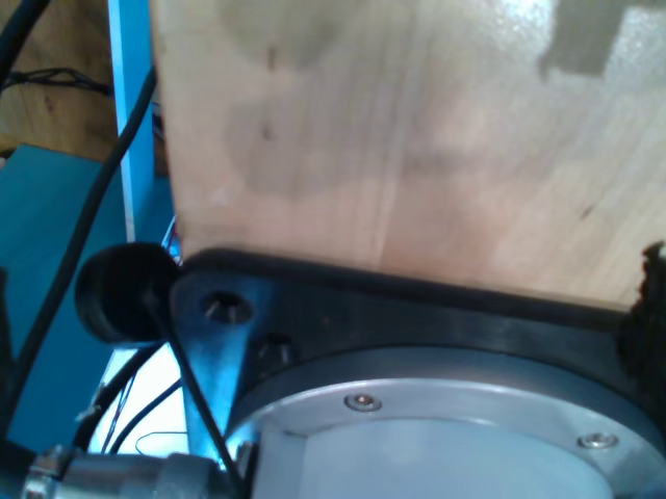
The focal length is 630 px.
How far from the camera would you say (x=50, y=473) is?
155 millimetres

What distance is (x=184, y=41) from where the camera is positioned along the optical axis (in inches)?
4.05

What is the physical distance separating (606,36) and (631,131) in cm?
1.8

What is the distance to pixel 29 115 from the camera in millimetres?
1231

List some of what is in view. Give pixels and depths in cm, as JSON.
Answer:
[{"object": "pale wooden board", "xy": [416, 134], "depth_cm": 11.1}, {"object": "black plate", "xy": [416, 312], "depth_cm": 13.6}]

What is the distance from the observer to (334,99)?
0.107m

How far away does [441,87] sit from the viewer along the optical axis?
104 mm

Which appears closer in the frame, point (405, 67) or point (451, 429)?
point (405, 67)

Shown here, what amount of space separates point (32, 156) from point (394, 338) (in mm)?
1319

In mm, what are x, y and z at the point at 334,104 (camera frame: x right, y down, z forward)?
(1, -25, 108)

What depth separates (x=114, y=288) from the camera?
0.481ft

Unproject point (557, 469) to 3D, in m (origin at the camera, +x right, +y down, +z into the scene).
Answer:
(0.050, 0.047, 0.140)

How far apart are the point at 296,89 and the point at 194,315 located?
0.064 meters

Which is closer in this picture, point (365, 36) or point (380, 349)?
point (365, 36)

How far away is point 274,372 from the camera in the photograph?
149 millimetres

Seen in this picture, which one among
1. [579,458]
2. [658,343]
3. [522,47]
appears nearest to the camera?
[522,47]

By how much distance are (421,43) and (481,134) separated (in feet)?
0.065

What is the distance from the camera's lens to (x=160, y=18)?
101 mm
